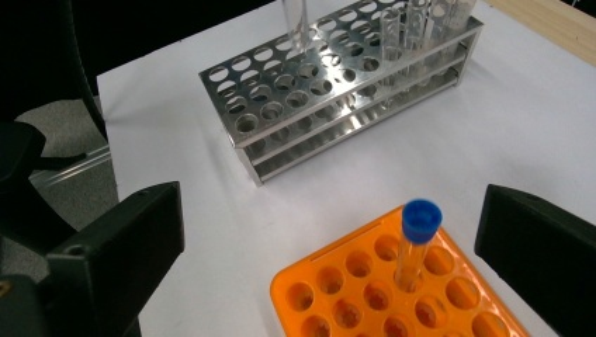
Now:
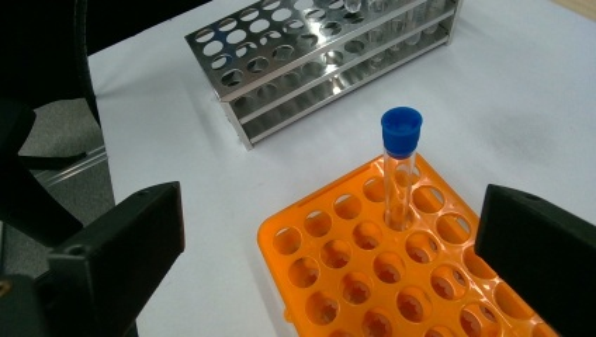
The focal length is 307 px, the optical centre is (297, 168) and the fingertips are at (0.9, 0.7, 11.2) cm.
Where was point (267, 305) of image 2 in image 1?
out of view
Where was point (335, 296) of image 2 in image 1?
out of view
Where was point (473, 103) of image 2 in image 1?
[480, 149]
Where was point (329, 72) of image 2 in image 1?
[342, 115]
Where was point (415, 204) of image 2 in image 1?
[426, 265]
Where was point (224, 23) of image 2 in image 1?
[237, 60]
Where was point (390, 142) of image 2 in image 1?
[410, 234]
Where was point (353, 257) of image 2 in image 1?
[364, 318]
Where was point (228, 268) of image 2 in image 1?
[237, 311]
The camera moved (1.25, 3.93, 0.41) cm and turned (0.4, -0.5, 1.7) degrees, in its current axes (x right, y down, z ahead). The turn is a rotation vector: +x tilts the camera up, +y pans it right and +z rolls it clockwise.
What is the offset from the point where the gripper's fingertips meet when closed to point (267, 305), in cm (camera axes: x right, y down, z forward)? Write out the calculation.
Same point in image 1: out of view, so can't triangulate
Depth by eye: about 22.4 cm
Right of the camera = (x - centre x) * depth / focal length = (267 - 297) * 22.4 / 307 = -2.2 cm
Down from the camera = (y - centre y) * depth / focal length = (305 - 168) * 22.4 / 307 = 10.0 cm
From the fingertips = (right, down, depth) - fingertips = (-2.2, 10.0, 22.4) - (0.9, 0.7, 11.2) = (-3.1, 9.3, 11.2) cm
Between the fingers? no
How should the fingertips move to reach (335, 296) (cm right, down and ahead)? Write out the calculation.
Same point in image 1: out of view, so can't triangulate
Depth by eye: about 17.3 cm
Right of the camera = (x - centre x) * depth / focal length = (335 - 297) * 17.3 / 307 = 2.1 cm
Down from the camera = (y - centre y) * depth / focal length = (296 - 168) * 17.3 / 307 = 7.2 cm
From the fingertips = (right, down, depth) - fingertips = (2.1, 7.2, 17.3) - (0.9, 0.7, 11.2) = (1.2, 6.5, 6.1) cm
Between the fingers? no
